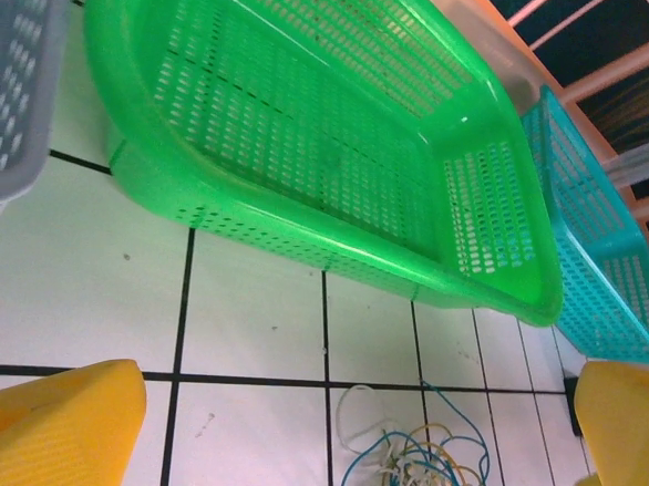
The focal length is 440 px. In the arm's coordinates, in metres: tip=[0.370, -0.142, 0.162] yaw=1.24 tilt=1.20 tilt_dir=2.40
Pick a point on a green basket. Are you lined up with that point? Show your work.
Green basket: at (304, 115)
Spot straight below the gripper: (99, 437)
Offset right in the picture ~ 0.082 m
Offset up in the picture ~ 0.239 m
Picture right, in the arm's axes = (cos(yaw), sin(yaw)) = (cos(1.24), sin(1.24)) = (0.325, 0.946)
Picture up, in the arm's axes = (-sin(yaw), cos(yaw)) = (-0.946, 0.325)
Move = offset right * picture right + offset up * picture up = 0.082 * (0.325, 0.946) + 0.239 * (-0.946, 0.325) = (-0.199, 0.155) m
Target = tip + move = (0.370, -0.142) + (-0.199, 0.155) = (0.171, 0.013) m
Distance to move = sqrt((-0.199)**2 + 0.155**2) = 0.252 m
Lined up (within 0.02 m)? 0.252 >= 0.02, so no
